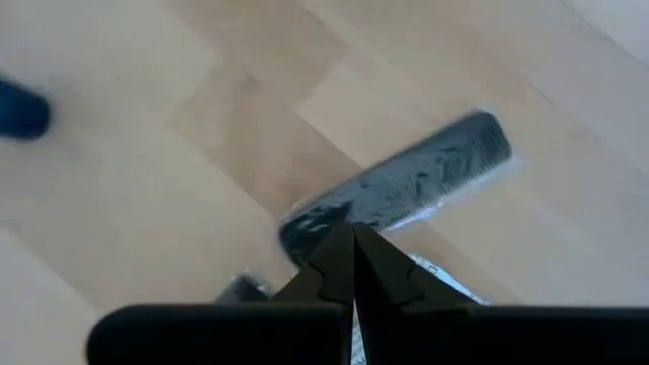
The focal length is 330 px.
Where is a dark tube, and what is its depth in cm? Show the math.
Position in the image: (20, 111)
Opposite edges: (25, 88), (25, 140)
Apparent size = 140 - 88 = 52 px
Physical size ≈ 2.5 cm
Distance = focal length * physical size / apparent size = 330 * 2.5 / 52 = 15.9 cm
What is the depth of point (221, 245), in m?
0.166
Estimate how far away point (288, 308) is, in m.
0.037
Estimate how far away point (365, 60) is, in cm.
17.5
